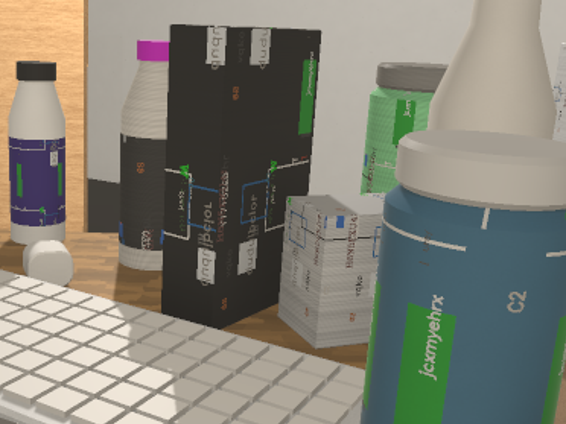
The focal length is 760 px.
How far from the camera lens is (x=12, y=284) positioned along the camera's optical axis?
439 millimetres

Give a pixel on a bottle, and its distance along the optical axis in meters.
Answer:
[143,160], 0.517 meters

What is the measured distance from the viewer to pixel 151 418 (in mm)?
304

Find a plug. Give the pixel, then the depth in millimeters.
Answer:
[47,262], 479 millimeters

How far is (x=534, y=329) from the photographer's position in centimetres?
22.5

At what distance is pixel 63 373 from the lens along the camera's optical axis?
336 millimetres

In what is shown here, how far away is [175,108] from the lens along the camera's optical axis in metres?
0.421

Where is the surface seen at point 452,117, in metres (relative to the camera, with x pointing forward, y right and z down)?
(0.379, 0.081, -0.045)

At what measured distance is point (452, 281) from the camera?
0.223m

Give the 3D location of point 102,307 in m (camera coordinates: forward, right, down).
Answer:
(0.416, -0.100, 0.053)

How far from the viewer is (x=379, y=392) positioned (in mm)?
247

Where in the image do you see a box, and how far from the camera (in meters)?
[233,164], 0.421 meters

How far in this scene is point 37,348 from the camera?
0.358 meters
